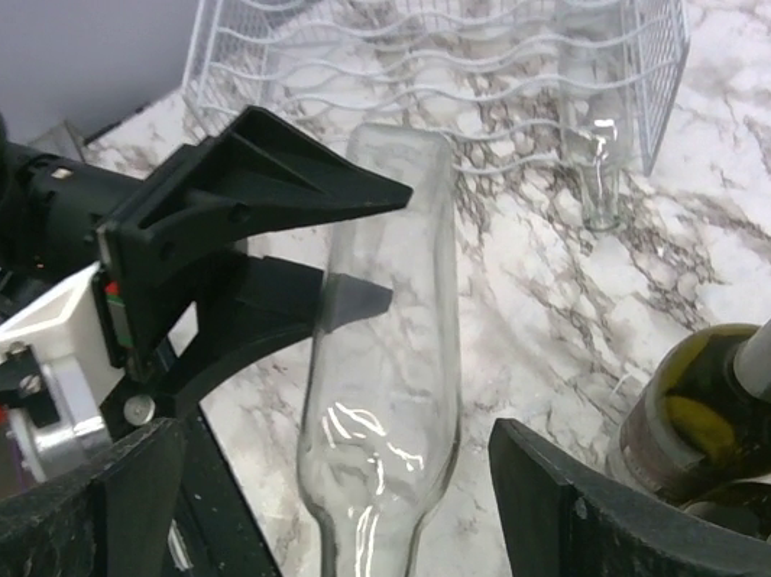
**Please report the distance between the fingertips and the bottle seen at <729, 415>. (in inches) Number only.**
8.0

